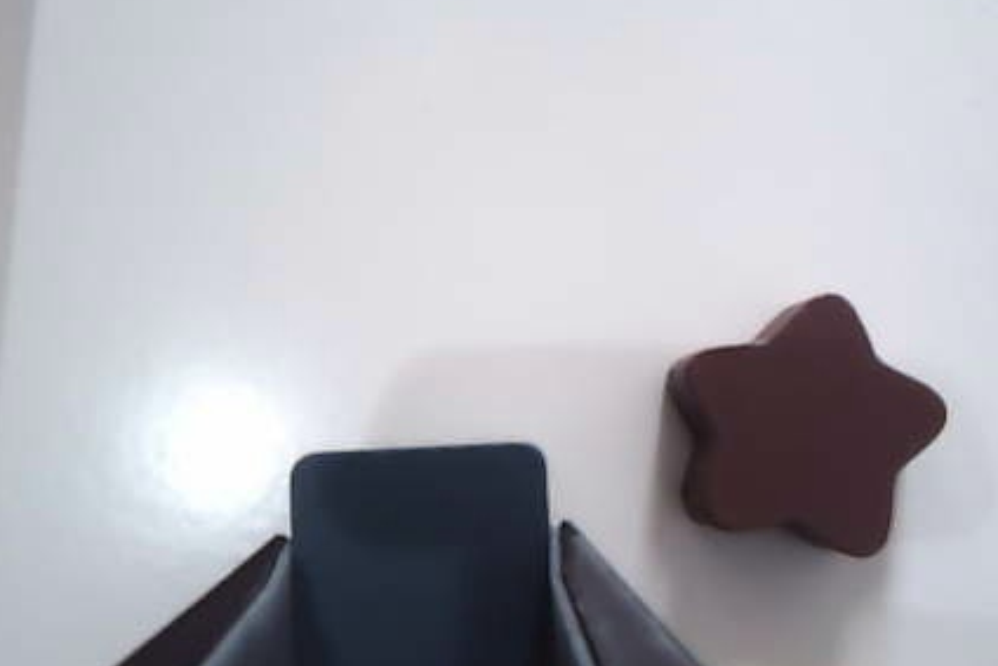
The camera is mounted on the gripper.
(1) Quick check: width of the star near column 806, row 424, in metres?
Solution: Looks like 0.032 m.
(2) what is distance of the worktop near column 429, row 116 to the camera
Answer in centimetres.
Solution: It's roughly 14.6 cm from the lens.
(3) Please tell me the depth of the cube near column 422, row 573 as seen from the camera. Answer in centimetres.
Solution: Roughly 12.8 cm.
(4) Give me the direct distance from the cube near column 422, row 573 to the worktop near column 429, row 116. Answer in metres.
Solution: roughly 0.062 m
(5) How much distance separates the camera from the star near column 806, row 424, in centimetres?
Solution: Roughly 13.4 cm from the viewpoint.
